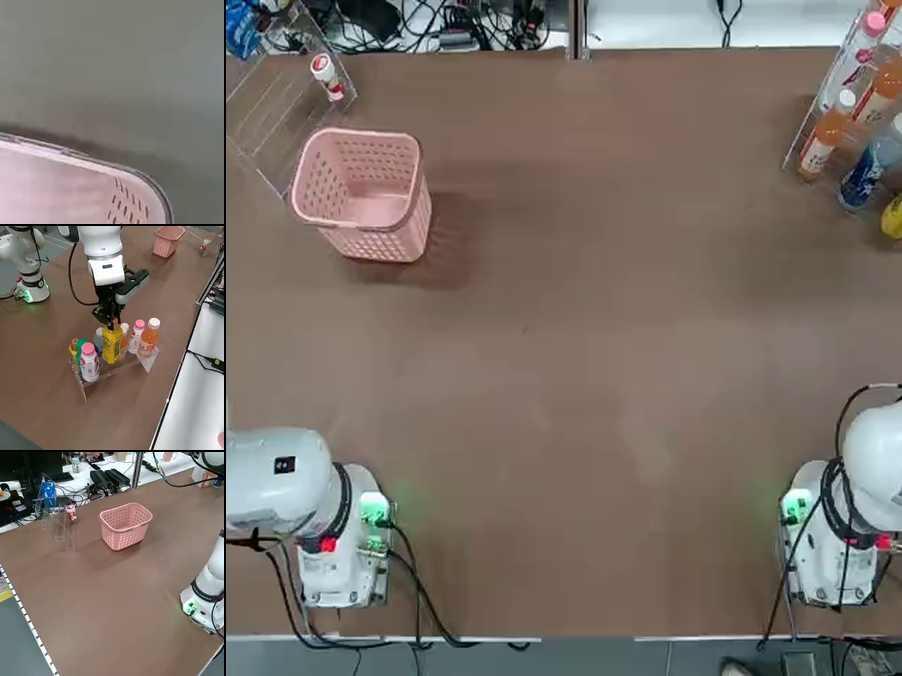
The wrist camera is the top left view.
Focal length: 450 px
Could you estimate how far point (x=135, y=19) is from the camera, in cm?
61.2 cm

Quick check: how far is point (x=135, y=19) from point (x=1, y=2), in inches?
7.0 in

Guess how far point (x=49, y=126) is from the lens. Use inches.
23.7 in

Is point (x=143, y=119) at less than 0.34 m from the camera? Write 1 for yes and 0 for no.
0

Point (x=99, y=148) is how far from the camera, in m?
0.618 m

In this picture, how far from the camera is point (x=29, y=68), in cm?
59.1 cm

